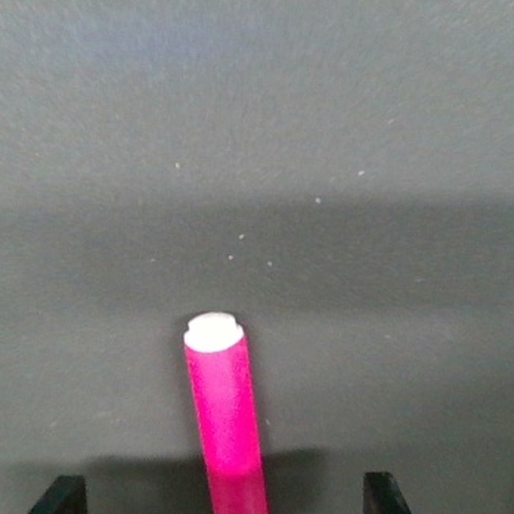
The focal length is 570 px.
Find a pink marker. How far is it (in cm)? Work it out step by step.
Location: (231, 461)
Endpoints: (208, 487), (263, 479)
Size in pixels = √((263 − 208)² + (487 − 479)²) = 56 px
Actual size ≈ 1.6 cm
Depth = focal length × actual size ÷ size in pixels = 570 × 1.6 ÷ 56 = 16.3 cm
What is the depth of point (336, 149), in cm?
14.1
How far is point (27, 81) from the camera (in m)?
0.129
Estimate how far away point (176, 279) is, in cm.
14.7
